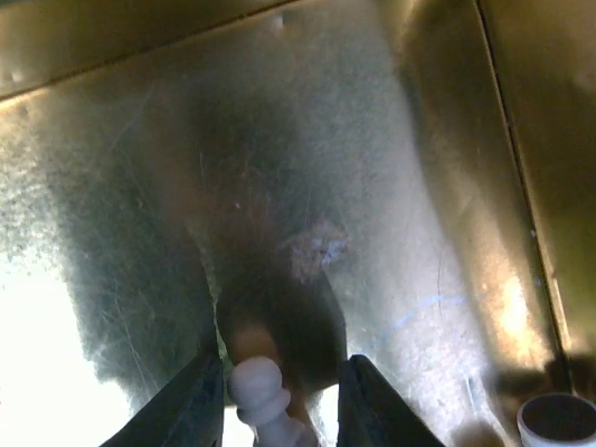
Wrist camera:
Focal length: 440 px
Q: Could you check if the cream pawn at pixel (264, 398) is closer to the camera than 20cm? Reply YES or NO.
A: YES
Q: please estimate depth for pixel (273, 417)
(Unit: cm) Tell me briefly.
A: The range from the camera to pixel (273, 417) is 9.4cm.
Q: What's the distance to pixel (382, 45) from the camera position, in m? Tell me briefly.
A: In camera coordinates, pixel (382, 45) has a depth of 0.092m.
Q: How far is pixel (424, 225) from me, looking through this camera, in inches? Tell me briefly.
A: Relative to the camera, pixel (424, 225) sits at a depth of 3.9in.
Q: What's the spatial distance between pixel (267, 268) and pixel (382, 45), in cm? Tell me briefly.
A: Measured point to point, pixel (267, 268) and pixel (382, 45) are 5.3cm apart.
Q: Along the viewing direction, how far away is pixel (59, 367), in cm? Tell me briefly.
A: In camera coordinates, pixel (59, 367) has a depth of 8.9cm.
